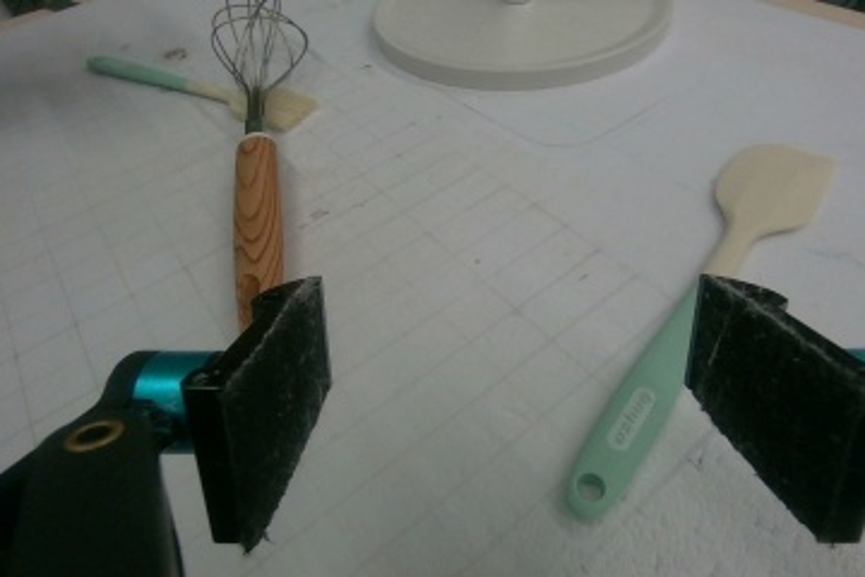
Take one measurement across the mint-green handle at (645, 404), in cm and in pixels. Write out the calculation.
Physical size ~ 1.7 cm
Opposite edges: (619, 389), (666, 417)
Apparent size = sqrt((666 - 619)**2 + (417 - 389)**2) = 55 px
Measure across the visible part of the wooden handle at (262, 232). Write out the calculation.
Physical size ~ 2.0 cm
Opposite edges: (234, 232), (279, 232)
Apparent size = 279 - 234 = 45 px
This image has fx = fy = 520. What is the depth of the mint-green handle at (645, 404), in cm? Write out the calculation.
Depth = focal length * physical size / apparent size = 520 * 1.7 / 55 = 16.1 cm
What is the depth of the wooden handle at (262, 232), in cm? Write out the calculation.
Depth = focal length * physical size / apparent size = 520 * 2.0 / 45 = 23.1 cm
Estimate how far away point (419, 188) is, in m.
0.258
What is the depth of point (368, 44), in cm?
36.8
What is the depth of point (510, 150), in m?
0.272
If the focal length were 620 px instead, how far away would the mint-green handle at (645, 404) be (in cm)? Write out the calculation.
Depth = focal length * physical size / apparent size = 620 * 1.7 / 55 = 19.2 cm
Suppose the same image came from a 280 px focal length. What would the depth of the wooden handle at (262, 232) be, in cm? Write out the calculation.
Depth = focal length * physical size / apparent size = 280 * 2.0 / 45 = 12.4 cm
